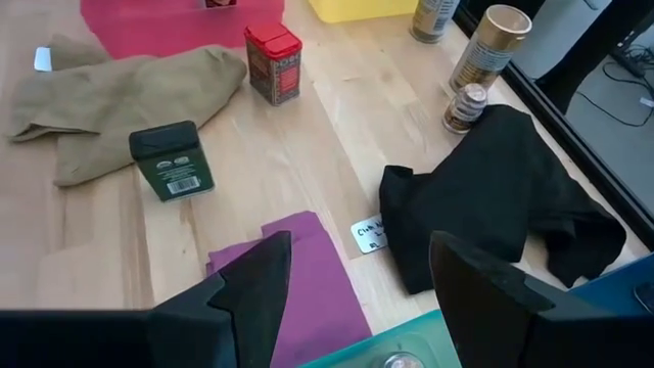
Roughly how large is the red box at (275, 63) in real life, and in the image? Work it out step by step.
Real size ≈ 9.6 cm
Edges: (271, 22), (280, 103)
Apparent size = √((280 - 271)² + (103 - 22)²) = 81 px
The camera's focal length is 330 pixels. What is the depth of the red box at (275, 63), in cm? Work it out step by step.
Depth = focal length × real size / apparent size = 330 × 9.6 / 81 = 39.1 cm
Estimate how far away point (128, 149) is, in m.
0.359
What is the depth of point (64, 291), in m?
0.297
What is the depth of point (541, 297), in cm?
6.3
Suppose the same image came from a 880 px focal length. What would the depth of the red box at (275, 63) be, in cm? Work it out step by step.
Depth = focal length × real size / apparent size = 880 × 9.6 / 81 = 104.3 cm
